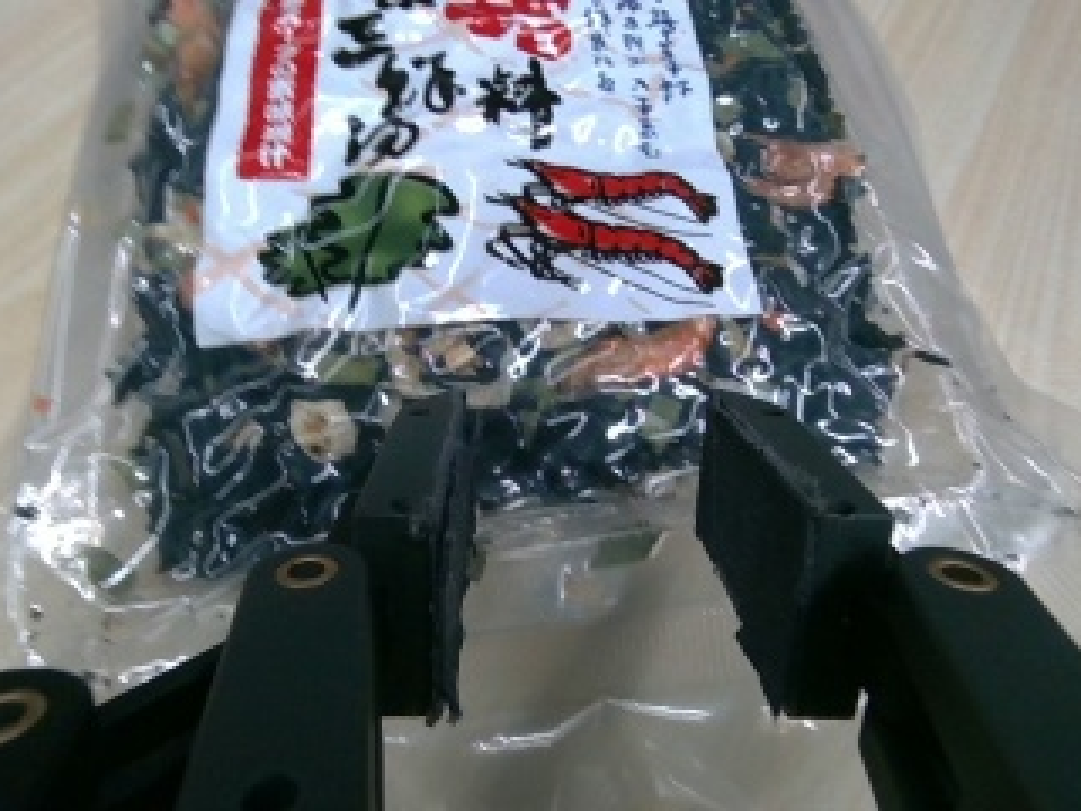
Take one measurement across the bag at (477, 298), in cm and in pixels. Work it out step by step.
Physical size ~ 17.6 cm
Edges: (43, 356), (934, 238)
Size in the image = sqrt((934 - 43)**2 + (356 - 238)**2) = 899 px
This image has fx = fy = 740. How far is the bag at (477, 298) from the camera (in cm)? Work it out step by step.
Depth = focal length * physical size / size in the image = 740 * 17.6 / 899 = 14.5 cm
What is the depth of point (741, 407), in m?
0.09
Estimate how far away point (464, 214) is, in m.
0.14
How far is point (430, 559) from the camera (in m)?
0.07
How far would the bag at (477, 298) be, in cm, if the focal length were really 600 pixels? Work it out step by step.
Depth = focal length * physical size / size in the image = 600 * 17.6 / 899 = 11.7 cm
